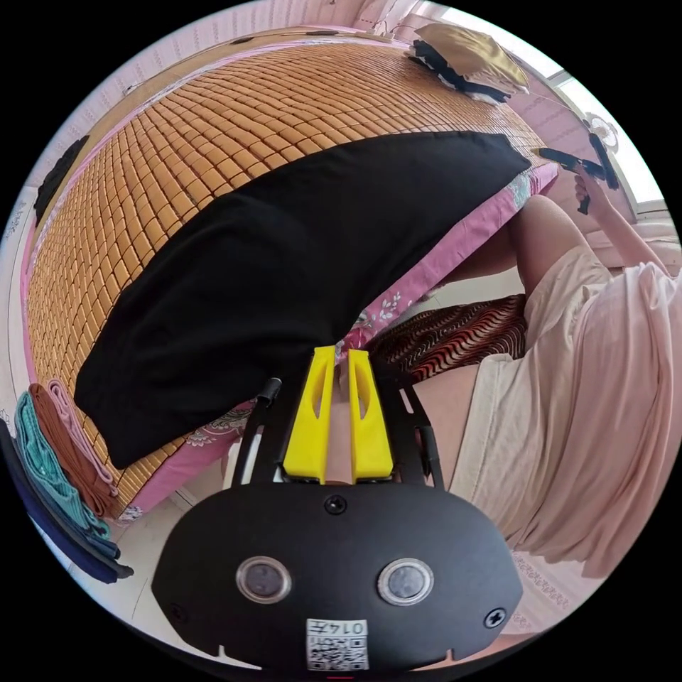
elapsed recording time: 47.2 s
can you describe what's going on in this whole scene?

a black garment is laid out on a bed covered with a mat of small tan tiles, with folded clothes at one end and another pile of fabric at the far side. a person in a pale pink top and light shorts is beside the bed, holding a dark gripper-like tool. a black gripper with yellow jaws is in the foreground.

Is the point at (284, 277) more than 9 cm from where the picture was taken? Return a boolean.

true

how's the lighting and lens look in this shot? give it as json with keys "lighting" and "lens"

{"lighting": "bright daylight from a window", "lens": "fisheye, with a round image and black corners"}

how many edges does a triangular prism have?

a triangular prism has nine edges.

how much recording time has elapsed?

47.2 seconds of recording time have elapsed.

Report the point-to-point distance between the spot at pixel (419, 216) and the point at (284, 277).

Straight line: 17.6 cm.

